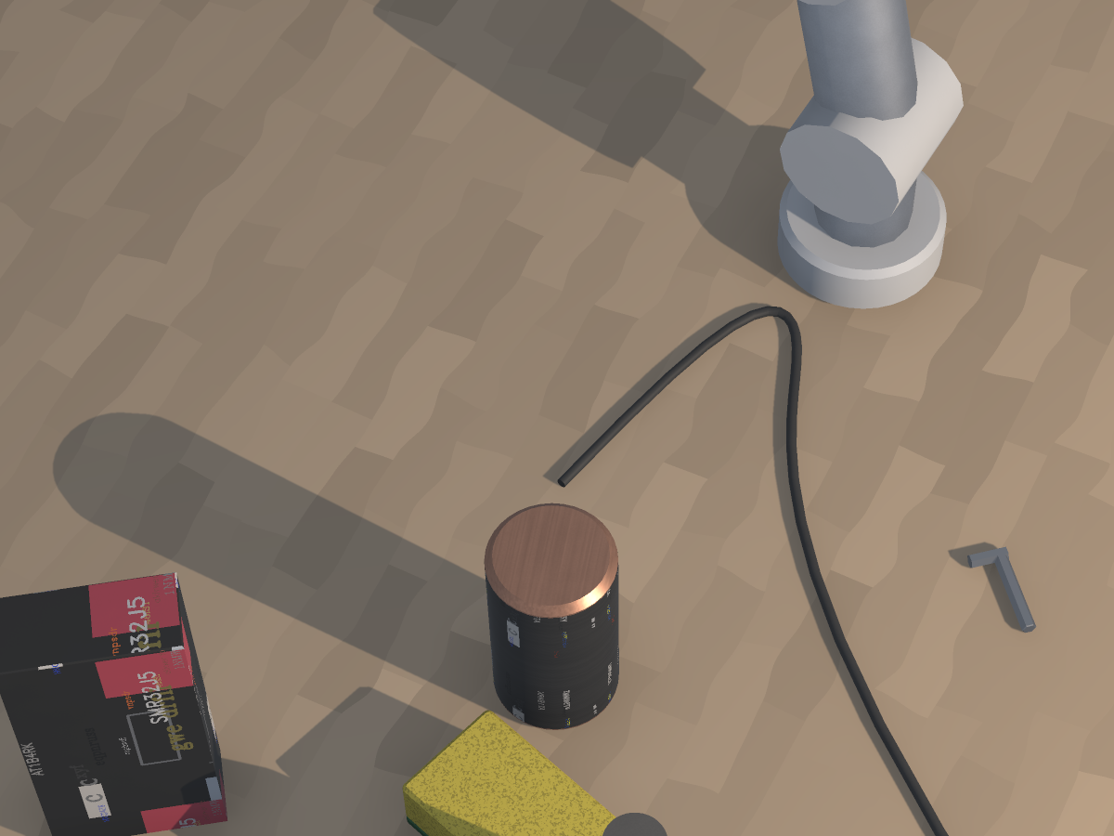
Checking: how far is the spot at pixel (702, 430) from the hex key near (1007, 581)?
Around 0.6 feet.
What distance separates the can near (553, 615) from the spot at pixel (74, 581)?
Around 1.0 feet.
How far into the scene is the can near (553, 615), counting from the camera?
Around 4.6 feet.
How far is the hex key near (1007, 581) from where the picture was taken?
Around 5.0 feet.
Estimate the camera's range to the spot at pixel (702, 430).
Around 5.2 feet.
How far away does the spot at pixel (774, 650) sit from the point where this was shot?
Around 5.0 feet.
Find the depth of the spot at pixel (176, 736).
Around 4.5 feet.
